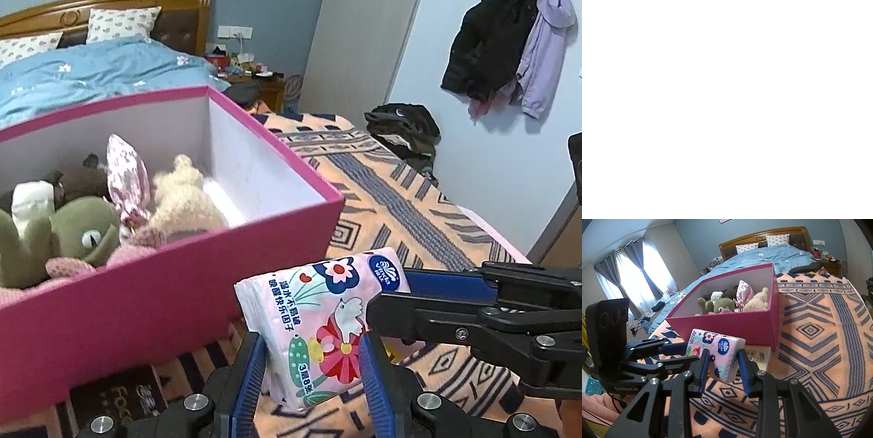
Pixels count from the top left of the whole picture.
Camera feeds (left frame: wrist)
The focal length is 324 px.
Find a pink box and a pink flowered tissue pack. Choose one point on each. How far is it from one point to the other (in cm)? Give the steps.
Pink box: at (102, 309), depth ≈ 13.3 cm
Pink flowered tissue pack: at (319, 325), depth ≈ 11.9 cm
Offset in the image plane ≈ 10.6 cm
Depth offset = 13.3 - 11.9 = 1.4 cm
Straight-line distance = sqrt(offset in the image plane^2 + depth offset^2) = sqrt(10.6^2 + 1.4^2) = 10.7 cm
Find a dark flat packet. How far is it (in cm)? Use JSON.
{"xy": [118, 401], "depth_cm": 15.6}
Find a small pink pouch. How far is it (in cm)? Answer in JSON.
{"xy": [129, 183], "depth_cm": 25.5}
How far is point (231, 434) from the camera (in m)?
0.07
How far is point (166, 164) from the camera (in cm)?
34.4
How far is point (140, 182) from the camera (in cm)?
26.6
